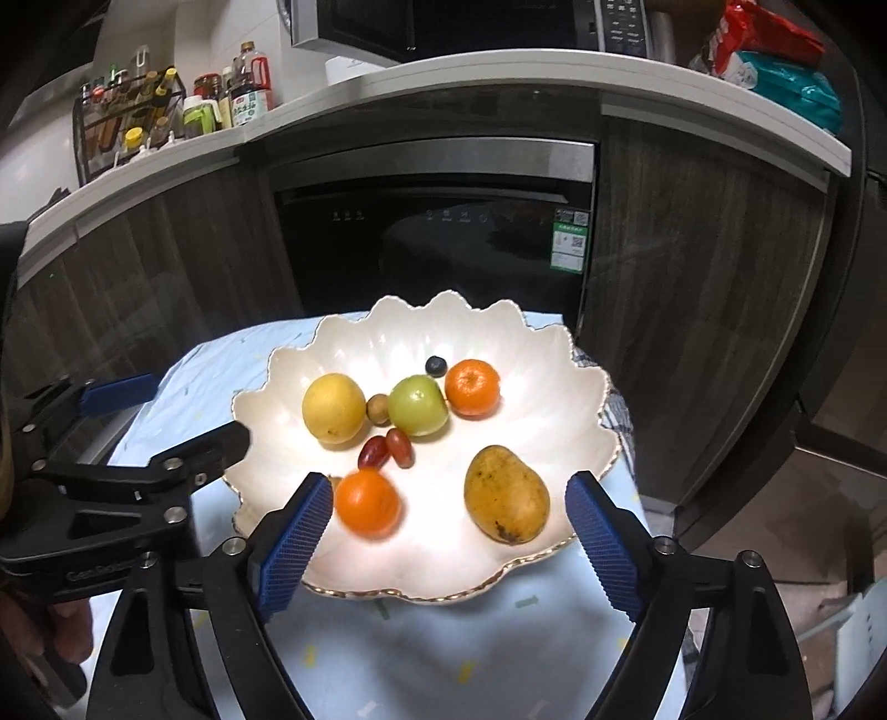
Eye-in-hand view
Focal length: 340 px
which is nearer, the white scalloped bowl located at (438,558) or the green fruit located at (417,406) The white scalloped bowl
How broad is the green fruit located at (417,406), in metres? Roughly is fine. 0.04m
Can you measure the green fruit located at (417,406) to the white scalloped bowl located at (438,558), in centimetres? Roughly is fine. 11cm
